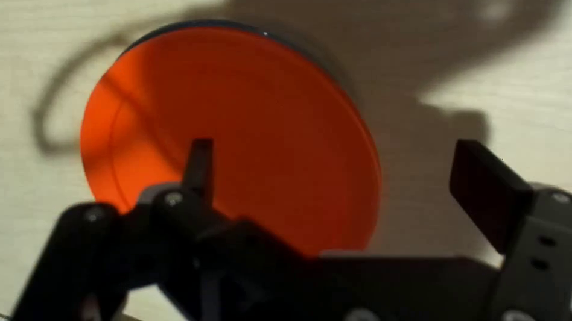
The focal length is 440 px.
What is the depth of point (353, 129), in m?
0.191
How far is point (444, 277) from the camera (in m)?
0.090
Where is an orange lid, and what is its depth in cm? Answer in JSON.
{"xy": [209, 81], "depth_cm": 20.0}
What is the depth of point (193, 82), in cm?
20.2
